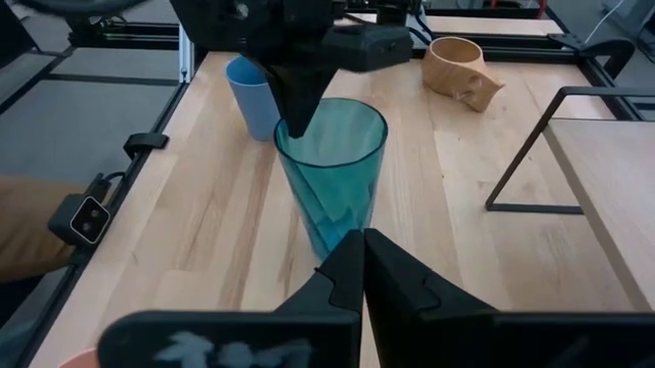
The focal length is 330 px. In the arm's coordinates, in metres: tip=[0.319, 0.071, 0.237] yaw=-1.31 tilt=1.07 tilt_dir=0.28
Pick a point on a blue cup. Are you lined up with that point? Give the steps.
Blue cup: at (251, 97)
Going straight down, the gripper lands: below the picture
Gap right in the picture: about -0.116 m
Gap up in the picture: about 0.303 m
Picture right, in the arm's axes = (cos(yaw), sin(yaw)) = (cos(-1.31), sin(-1.31)) = (0.258, -0.966)
Picture up, in the arm's axes = (-sin(yaw), cos(yaw)) = (0.966, 0.258)
Move = gap right * picture right + gap up * picture up = -0.116 * (0.258, -0.966) + 0.303 * (0.966, 0.258) = (0.263, 0.190) m
Goal = tip + move = (0.319, 0.071) + (0.263, 0.190) = (0.582, 0.261) m
Length of the move = sqrt(0.263^2 + 0.190^2) = 0.324 m
Lined up (within 0.02 m)? 0.324 >= 0.02, so no
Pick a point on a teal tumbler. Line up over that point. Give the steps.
Teal tumbler: at (333, 175)
Going straight down, the gripper lands: below the picture
Gap right in the picture: about -0.010 m
Gap up in the picture: about 0.102 m
Picture right, in the arm's axes = (cos(yaw), sin(yaw)) = (cos(-1.31), sin(-1.31)) = (0.258, -0.966)
Picture up, in the arm's axes = (-sin(yaw), cos(yaw)) = (0.966, 0.258)
Move = gap right * picture right + gap up * picture up = -0.010 * (0.258, -0.966) + 0.102 * (0.966, 0.258) = (0.096, 0.036) m
Goal = tip + move = (0.319, 0.071) + (0.096, 0.036) = (0.415, 0.107) m
Length of the move = sqrt(0.096^2 + 0.036^2) = 0.103 m
Lined up to begin with (within 0.02 m)? 0.103 >= 0.02, so no
